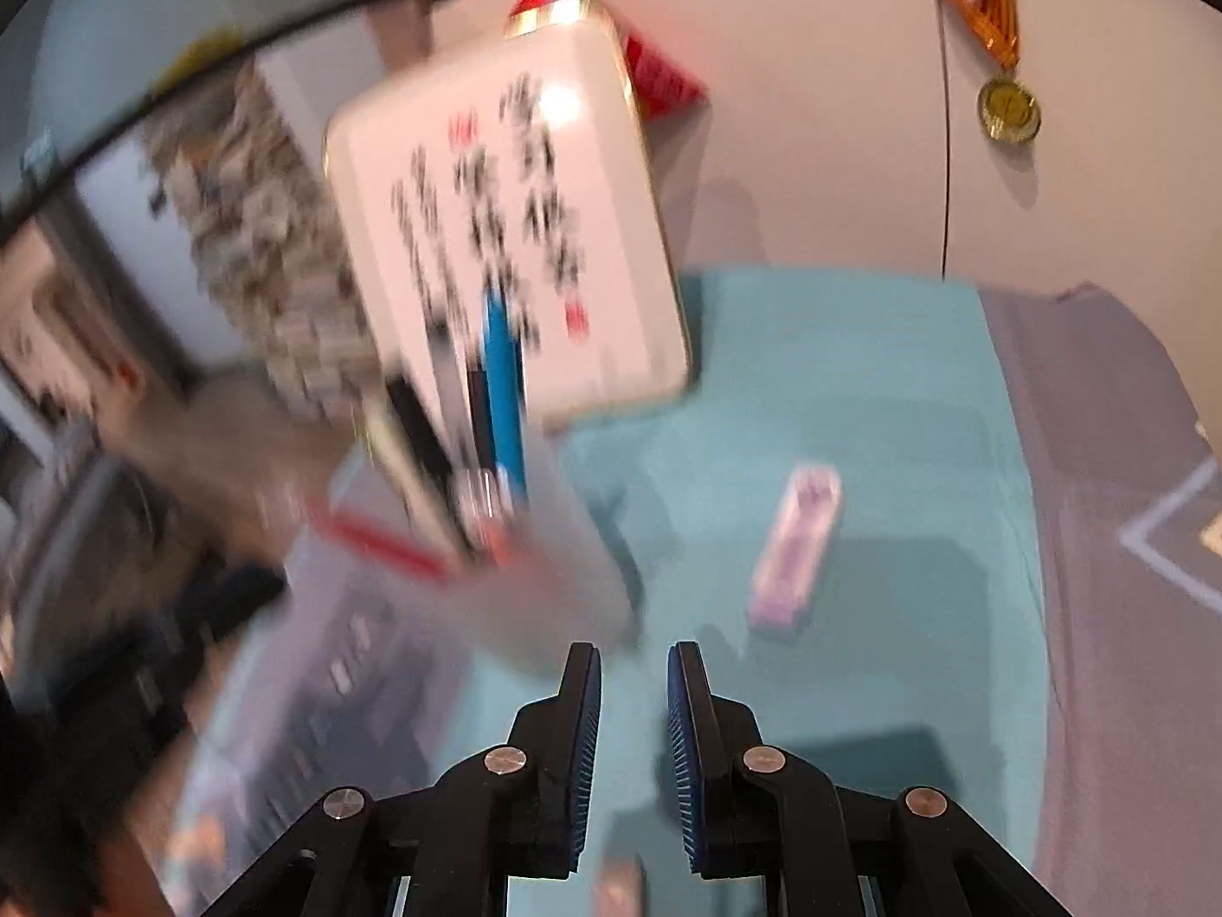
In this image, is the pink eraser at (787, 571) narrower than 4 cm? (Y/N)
Y
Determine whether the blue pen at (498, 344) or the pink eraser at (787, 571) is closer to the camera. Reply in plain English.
Out of the blue pen at (498, 344) and the pink eraser at (787, 571), closest to the camera is the blue pen.
